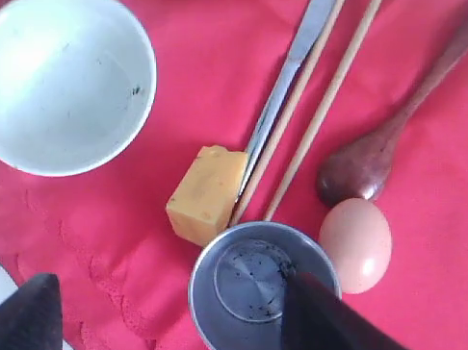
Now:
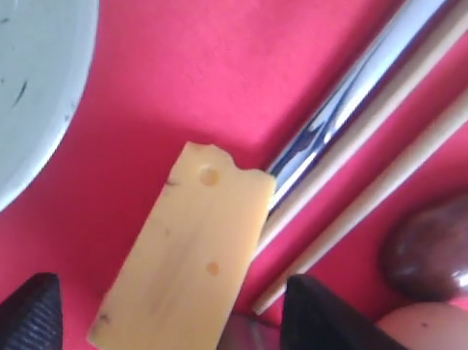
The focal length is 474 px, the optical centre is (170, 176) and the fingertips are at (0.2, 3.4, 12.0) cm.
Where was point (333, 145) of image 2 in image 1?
[271, 134]
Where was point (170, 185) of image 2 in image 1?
[198, 158]
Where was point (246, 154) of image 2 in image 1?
[233, 147]
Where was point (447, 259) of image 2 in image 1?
[343, 175]
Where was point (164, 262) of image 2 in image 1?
[198, 181]
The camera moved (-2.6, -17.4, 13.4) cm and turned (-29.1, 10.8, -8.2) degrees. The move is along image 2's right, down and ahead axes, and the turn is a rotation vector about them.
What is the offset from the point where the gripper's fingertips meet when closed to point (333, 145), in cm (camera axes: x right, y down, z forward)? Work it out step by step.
Match in image 1: (271, 134)
Lens distortion: small
Corrected for the turn = (271, 134) rotated by (29.1, -10.8, 8.2) degrees = (214, -128)
Shift in y = -128 - 145 = -273 px
Pixels from centre = -128 - 176 = -304 px
Depth = (focal length * move down - pixels from centre * move ahead) / shift = (474 * (-17.4) - (-304) * 13.4) / (-273) = (-8247.6 - (-4073.6)) / (-273) = -4174 / (-273) = 15.3 cm
Right of the camera = (x - centre x) * depth / focal length = (333 - 170) * 15.3 / 474 = 5.3 cm
Down from the camera = (y - centre y) * depth / focal length = (145 - 176) * 15.3 / 474 = -1.0 cm
Offset = (right, down, depth) - fingertips = (5.3, -1.0, 15.3) - (0.2, 3.4, 12.0) = (5.1, -4.4, 3.3) cm
Between the fingers? no
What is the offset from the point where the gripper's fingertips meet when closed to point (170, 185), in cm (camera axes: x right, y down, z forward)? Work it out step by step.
Match in image 1: (198, 158)
Lens distortion: small
Corrected for the turn = (198, 158) rotated by (29.1, -10.8, 8.2) degrees = (126, -115)
Shift in y = -115 - 185 = -300 px
Pixels from centre = -115 - 176 = -291 px
Depth = (focal length * move down - pixels from centre * move ahead) / shift = (474 * (-17.4) - (-291) * 13.4) / (-300) = (-8247.6 - (-3899.4)) / (-300) = -4348.2 / (-300) = 14.5 cm
Right of the camera = (x - centre x) * depth / focal length = (170 - 170) * 14.5 / 474 = 0.0 cm
Down from the camera = (y - centre y) * depth / focal length = (185 - 176) * 14.5 / 474 = 0.3 cm
Offset = (right, down, depth) - fingertips = (0.0, 0.3, 14.5) - (0.2, 3.4, 12.0) = (-0.2, -3.1, 2.5) cm
Between the fingers? no
